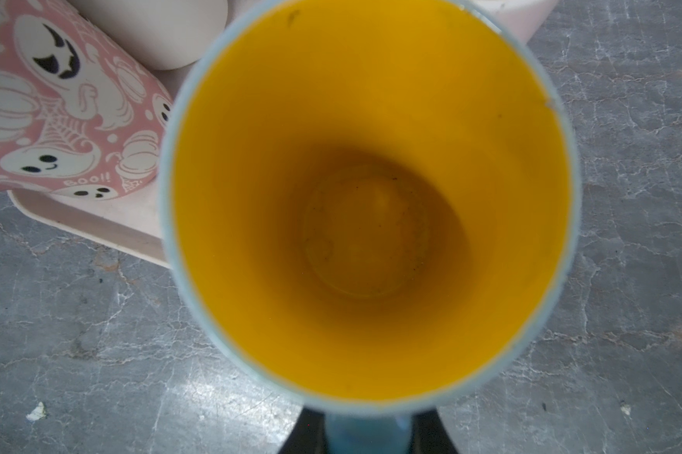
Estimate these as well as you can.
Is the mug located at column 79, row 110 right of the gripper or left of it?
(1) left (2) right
(1) left
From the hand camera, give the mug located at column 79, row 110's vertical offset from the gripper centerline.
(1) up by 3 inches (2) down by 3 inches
(1) up by 3 inches
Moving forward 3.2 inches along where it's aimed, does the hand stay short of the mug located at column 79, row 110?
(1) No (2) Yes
(1) No
